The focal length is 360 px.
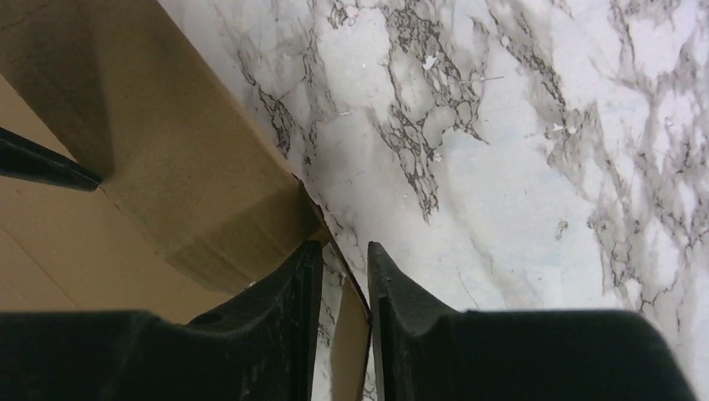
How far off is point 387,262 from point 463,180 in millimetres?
119

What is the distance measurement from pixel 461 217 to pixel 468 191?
0.052 feet

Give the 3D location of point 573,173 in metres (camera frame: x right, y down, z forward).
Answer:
(0.130, -0.018, 0.217)

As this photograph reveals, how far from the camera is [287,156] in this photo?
0.208 m

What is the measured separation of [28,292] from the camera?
201mm

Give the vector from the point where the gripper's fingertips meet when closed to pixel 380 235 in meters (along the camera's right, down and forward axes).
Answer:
(0.019, 0.000, 0.064)

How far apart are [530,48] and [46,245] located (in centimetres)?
29.8

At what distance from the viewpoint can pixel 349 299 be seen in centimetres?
21.2

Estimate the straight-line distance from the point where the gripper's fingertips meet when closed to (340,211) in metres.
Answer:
0.063

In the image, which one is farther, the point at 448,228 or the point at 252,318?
the point at 448,228

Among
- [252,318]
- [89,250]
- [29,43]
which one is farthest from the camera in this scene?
[89,250]

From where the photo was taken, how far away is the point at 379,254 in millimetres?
125

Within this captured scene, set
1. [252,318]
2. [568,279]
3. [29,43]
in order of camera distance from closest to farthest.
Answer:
[252,318], [29,43], [568,279]

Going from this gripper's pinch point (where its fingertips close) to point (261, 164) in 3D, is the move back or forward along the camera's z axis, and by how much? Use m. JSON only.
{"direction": "back", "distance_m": 0.033}

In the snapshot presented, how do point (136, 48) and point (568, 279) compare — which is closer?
point (136, 48)

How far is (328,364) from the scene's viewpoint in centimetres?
21.5

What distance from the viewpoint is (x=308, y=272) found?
0.115 meters

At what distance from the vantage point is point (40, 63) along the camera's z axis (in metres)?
0.103

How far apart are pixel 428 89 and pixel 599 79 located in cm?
10.5

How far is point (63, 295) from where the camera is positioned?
201 mm

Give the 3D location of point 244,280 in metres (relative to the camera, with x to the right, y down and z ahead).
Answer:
(-0.039, 0.027, 0.126)

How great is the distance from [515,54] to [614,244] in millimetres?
130

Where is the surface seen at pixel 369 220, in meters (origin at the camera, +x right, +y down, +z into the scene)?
(0.008, 0.010, 0.212)

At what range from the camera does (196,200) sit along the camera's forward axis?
0.111 metres

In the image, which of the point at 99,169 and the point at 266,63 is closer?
the point at 99,169

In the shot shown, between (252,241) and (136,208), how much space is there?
0.036 m

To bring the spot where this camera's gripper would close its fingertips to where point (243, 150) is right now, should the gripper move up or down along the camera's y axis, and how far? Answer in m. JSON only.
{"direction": "up", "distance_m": 0.035}
